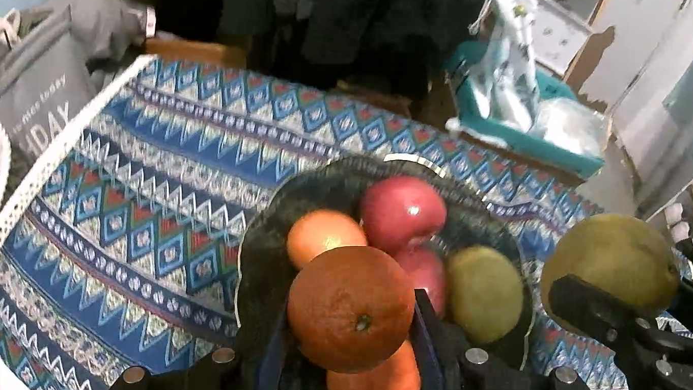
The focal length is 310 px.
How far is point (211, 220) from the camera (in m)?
0.273
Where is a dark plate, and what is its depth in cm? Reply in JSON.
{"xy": [339, 185], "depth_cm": 27.5}
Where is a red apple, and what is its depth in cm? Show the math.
Location: (421, 263)
Opposite edges: (409, 246), (444, 301)
Span in pixels = sqrt((444 - 409)^2 + (301 - 246)^2) = 65 px
True span ≈ 4.9 cm
Depth = focal length * true span / span in pixels = 310 * 4.9 / 65 = 23.4 cm
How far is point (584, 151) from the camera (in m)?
0.503
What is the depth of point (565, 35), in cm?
53.0
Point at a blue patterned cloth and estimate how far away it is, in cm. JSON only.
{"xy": [113, 272], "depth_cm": 21.9}
